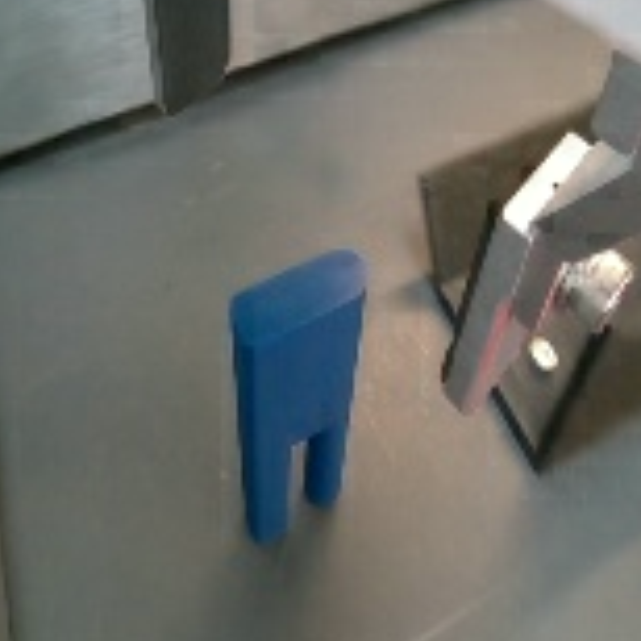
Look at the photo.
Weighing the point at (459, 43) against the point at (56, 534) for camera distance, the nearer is the point at (56, 534).
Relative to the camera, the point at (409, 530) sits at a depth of 25.9 centimeters.
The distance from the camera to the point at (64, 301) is 30.2 centimeters.
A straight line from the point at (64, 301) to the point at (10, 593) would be 10.6 centimeters long.
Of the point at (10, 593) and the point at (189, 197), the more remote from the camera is the point at (189, 197).
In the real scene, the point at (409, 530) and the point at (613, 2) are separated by 20.9 centimeters, point to point.
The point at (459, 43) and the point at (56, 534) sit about 31.3 centimeters from each other.
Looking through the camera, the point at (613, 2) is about 7.0 centimeters away.
